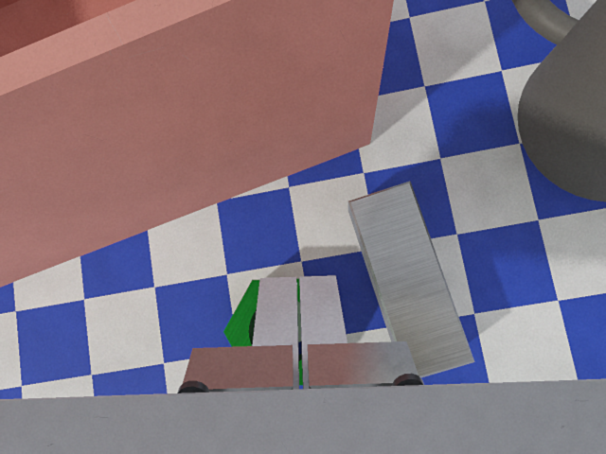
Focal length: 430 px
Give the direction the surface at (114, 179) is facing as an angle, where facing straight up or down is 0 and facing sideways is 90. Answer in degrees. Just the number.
90
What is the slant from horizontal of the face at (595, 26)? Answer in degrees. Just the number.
90
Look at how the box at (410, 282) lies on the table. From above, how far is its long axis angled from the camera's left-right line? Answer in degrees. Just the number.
73
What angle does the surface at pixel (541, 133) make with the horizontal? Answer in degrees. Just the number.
90
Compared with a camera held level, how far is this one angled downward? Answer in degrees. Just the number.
81
